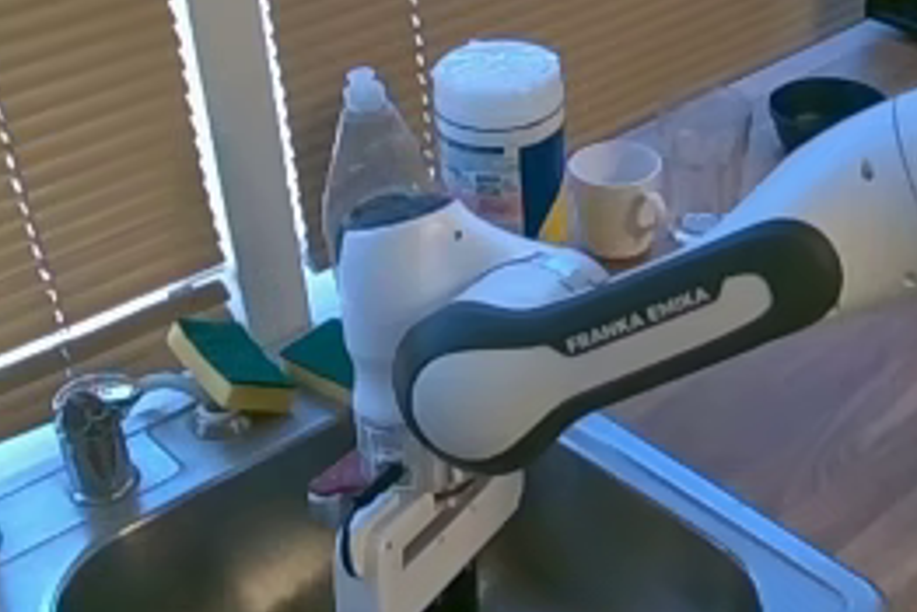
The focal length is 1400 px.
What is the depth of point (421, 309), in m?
0.861
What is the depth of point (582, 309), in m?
0.754
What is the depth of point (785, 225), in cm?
73.7
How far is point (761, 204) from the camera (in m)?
0.755
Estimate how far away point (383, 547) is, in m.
0.852
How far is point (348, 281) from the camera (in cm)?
87.3
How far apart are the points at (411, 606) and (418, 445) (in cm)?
10.2
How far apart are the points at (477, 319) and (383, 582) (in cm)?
19.7
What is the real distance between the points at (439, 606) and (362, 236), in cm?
26.1
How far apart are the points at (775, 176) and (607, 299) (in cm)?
11.7
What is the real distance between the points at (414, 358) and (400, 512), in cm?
14.0
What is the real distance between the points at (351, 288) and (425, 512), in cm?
15.2
